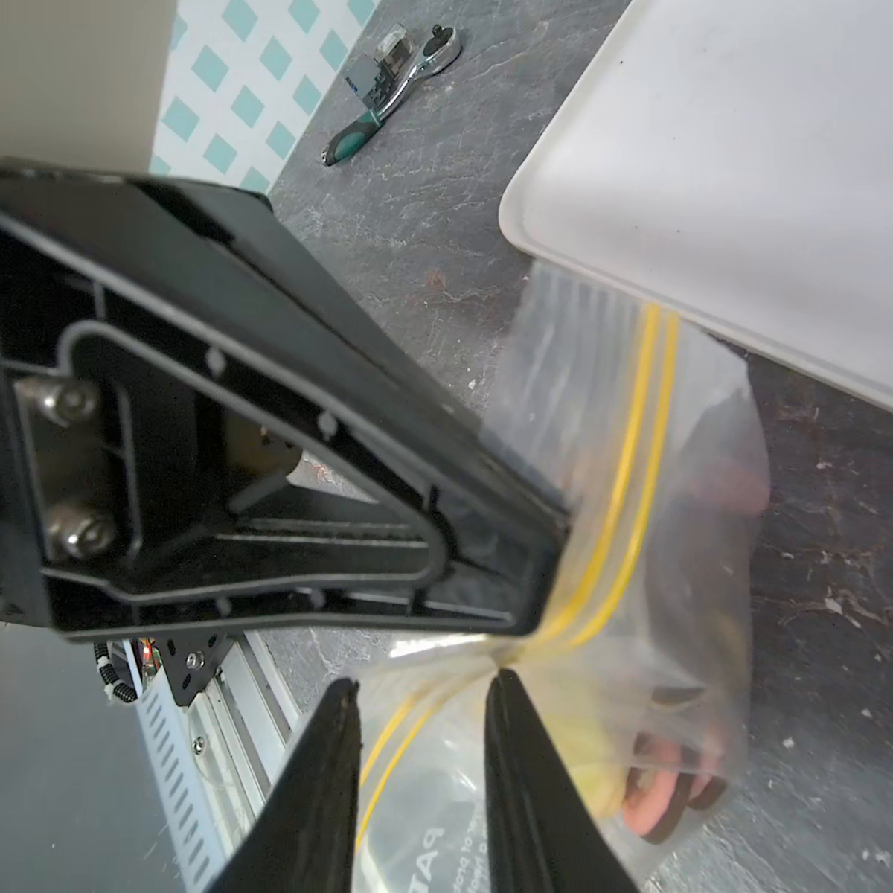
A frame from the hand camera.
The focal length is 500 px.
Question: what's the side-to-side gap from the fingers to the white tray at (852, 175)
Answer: It's 0.186 metres right.

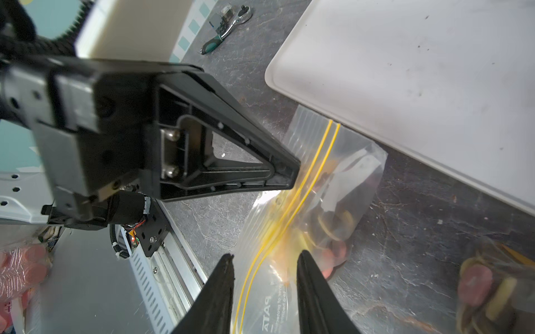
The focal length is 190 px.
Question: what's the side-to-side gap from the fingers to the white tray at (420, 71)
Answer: It's 0.188 metres right.

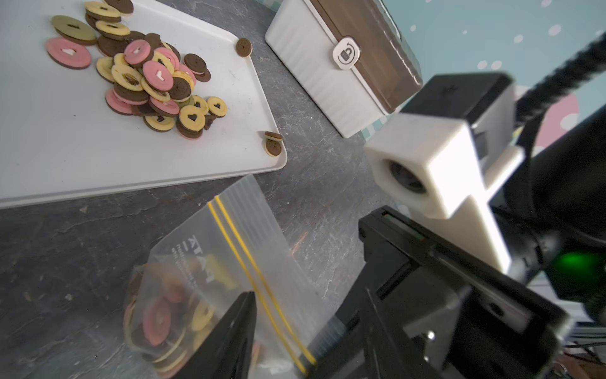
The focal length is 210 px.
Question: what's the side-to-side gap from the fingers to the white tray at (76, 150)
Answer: It's 0.217 metres left.

